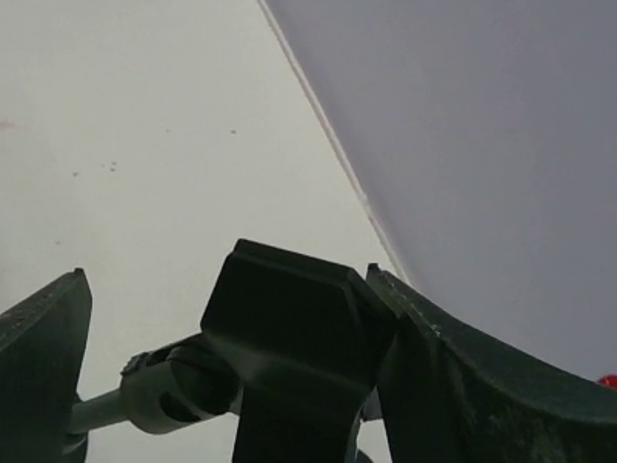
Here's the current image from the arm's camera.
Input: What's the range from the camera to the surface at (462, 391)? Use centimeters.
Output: 8.3
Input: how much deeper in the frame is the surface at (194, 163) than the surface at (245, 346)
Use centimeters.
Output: 40.8
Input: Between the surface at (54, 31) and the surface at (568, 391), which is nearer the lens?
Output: surface at (568, 391)
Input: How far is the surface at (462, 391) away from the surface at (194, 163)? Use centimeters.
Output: 47.5
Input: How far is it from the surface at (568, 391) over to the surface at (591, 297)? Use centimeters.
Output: 58.2
